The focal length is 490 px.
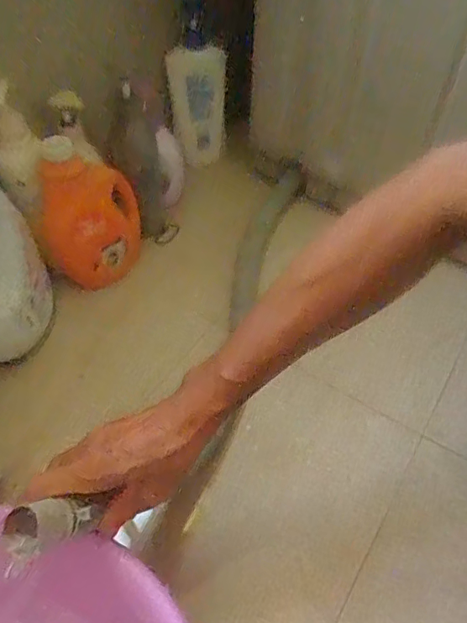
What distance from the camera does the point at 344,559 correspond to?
1.638ft

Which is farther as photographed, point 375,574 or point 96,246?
point 96,246

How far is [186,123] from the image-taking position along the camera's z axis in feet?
3.111

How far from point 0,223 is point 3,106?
135 mm

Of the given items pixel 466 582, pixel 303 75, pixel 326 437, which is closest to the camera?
pixel 466 582

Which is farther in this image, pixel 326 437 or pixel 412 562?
pixel 326 437

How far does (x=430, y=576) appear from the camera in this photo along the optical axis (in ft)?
1.604

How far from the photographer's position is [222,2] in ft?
2.420

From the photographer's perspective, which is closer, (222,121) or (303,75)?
(303,75)

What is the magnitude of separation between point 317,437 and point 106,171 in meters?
0.449

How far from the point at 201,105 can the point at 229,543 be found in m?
0.747

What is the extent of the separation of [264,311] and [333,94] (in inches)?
22.88

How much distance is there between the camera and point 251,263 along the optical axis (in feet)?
2.925

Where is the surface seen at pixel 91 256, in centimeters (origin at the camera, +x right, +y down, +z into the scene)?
(-20.5, -7.9, 70.9)

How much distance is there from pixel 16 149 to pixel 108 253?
18.6 centimetres

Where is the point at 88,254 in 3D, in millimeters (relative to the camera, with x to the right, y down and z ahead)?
(-208, -82, 706)

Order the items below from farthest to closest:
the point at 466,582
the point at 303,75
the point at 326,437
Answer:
1. the point at 303,75
2. the point at 326,437
3. the point at 466,582

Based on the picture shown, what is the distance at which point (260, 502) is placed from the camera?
53.5 cm

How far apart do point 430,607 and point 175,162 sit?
71.2 cm

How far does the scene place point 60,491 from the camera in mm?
347

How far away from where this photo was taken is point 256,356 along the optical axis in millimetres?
331

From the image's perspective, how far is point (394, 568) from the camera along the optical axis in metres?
0.494

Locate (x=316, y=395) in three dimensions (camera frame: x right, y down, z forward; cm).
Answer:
(10.3, 10.4, 61.3)
